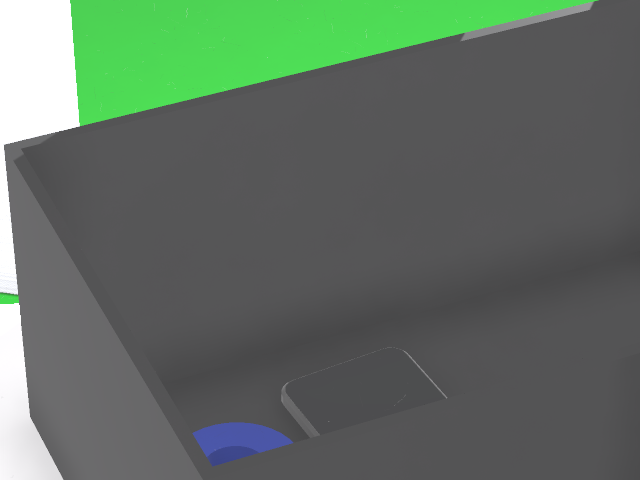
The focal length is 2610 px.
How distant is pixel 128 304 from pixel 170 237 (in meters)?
0.042

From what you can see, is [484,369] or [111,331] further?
[484,369]

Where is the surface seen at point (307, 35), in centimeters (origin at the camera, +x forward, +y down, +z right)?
(313.7, -24.5, -1.5)

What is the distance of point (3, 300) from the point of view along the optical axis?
8.949 feet

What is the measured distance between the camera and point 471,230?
1.389m

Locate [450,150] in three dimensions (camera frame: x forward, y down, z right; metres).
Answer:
(1.351, -0.046, 0.067)

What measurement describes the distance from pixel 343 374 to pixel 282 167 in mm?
118

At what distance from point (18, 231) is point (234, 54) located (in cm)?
185.7

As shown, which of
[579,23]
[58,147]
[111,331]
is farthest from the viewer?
[579,23]

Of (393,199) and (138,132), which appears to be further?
(393,199)

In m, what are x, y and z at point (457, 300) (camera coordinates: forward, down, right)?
(1.414, 0.033, 0.074)

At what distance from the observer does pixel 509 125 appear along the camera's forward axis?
1.358 m

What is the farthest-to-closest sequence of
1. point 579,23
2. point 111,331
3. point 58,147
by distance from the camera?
point 579,23
point 58,147
point 111,331

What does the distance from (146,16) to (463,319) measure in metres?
1.823

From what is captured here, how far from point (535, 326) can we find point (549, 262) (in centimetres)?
4.6

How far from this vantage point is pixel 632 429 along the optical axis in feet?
3.740

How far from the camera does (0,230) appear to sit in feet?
8.803

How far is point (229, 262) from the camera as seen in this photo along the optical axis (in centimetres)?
133.3

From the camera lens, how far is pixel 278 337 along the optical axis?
1.375 m

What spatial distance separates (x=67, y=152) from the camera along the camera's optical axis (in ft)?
4.110

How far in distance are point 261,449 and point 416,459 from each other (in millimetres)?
207

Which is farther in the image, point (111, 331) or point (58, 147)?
point (58, 147)

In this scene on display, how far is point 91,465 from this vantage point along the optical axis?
1.238m
